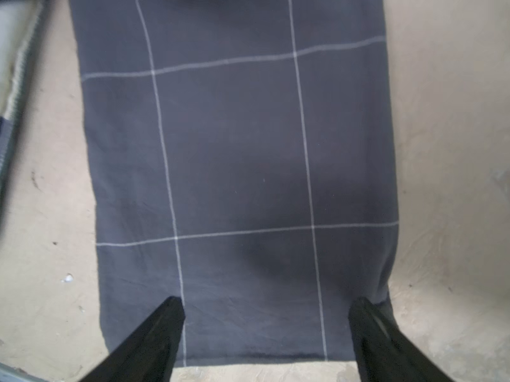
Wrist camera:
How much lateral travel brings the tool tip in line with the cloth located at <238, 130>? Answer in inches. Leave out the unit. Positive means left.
+0.7
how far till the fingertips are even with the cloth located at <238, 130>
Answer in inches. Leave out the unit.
3.0
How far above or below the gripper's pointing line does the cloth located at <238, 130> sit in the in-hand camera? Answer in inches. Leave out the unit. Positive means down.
-2.3
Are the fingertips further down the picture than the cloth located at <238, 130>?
yes
